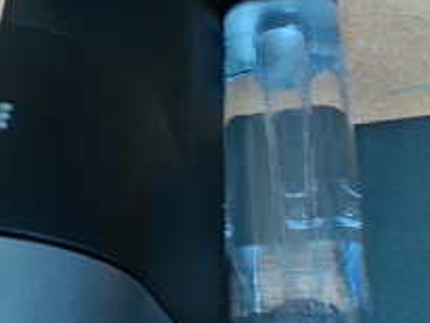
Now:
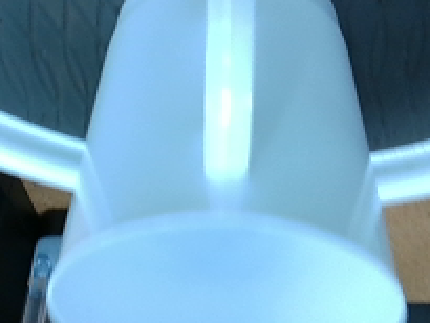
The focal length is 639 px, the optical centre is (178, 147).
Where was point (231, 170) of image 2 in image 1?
out of view
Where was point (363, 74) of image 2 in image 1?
out of view
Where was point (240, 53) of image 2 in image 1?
out of view
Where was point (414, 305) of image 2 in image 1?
out of view
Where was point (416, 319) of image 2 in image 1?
out of view
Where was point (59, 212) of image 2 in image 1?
out of view
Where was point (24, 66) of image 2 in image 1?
out of view
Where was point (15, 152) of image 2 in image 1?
out of view
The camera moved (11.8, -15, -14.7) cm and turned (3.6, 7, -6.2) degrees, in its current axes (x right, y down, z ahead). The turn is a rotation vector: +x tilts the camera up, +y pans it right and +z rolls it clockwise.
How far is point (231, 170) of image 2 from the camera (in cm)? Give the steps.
Match in image 1: out of view, so can't triangulate
Depth ≈ 11.1 cm
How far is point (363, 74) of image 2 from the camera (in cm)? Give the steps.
Match in image 1: out of view, so can't triangulate
Depth ≈ 19.2 cm
